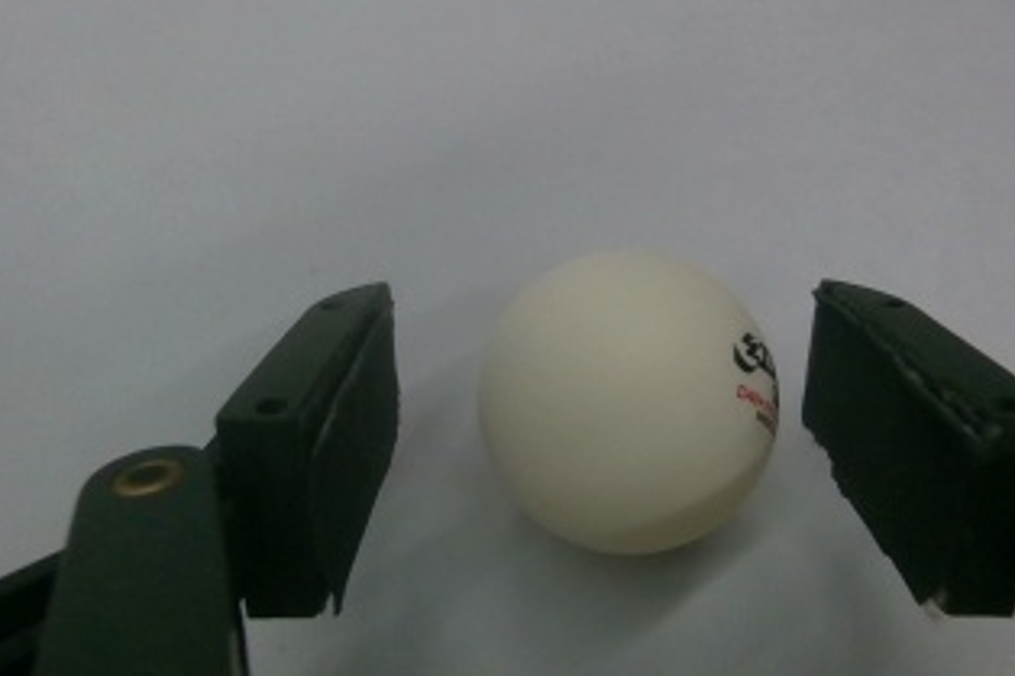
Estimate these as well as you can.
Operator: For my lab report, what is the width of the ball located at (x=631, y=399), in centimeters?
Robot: 4
